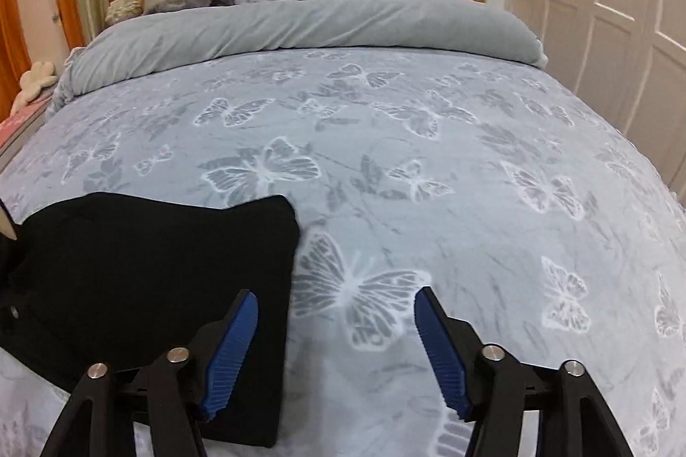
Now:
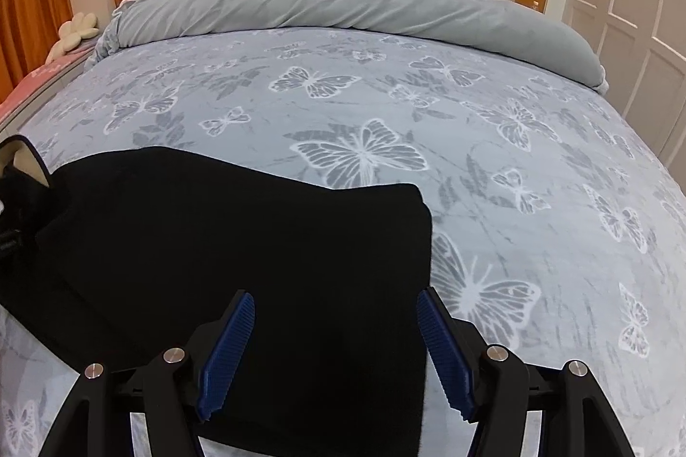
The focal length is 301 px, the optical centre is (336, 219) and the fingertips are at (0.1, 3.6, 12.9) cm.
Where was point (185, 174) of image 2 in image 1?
[115, 213]
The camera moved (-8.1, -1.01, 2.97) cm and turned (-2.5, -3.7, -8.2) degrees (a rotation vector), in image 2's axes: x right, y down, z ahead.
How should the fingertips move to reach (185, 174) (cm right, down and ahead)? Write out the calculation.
Same point in image 1: (115, 213)
Lens distortion: too large to triangulate
Estimated depth ≈ 25.1 cm
Right of the camera ≈ -14.1 cm
Down from the camera ≈ -4.1 cm
From the fingertips = (right, down, depth) − fingertips = (-14.1, -4.1, 25.1) − (0.1, 3.6, 12.9) = (-14.2, -7.7, 12.2) cm
Between the fingers? no
